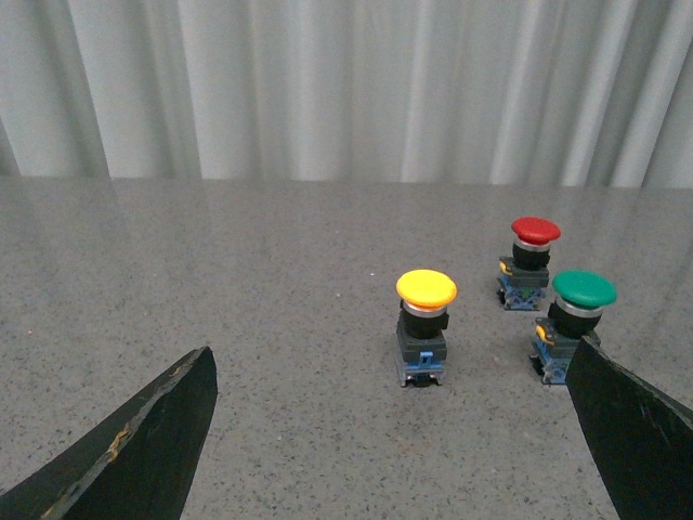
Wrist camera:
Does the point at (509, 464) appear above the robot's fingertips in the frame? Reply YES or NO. NO.
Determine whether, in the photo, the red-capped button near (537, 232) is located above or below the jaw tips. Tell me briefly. In the photo, the red-capped button near (537, 232) is above the jaw tips.
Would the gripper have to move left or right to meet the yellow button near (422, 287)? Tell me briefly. My answer: right.
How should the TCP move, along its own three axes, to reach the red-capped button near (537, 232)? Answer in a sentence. Move 0.147 meters to the right, 0.081 meters down and 0.238 meters forward.
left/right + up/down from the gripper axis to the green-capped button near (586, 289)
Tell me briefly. Go 0.142 meters to the right and 0.078 meters down.
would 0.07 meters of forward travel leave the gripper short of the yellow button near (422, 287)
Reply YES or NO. YES.
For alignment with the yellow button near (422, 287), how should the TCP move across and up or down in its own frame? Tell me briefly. It's 0.040 meters to the right and 0.080 meters down.
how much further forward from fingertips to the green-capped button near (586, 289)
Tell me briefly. The green-capped button near (586, 289): 0.148 meters.
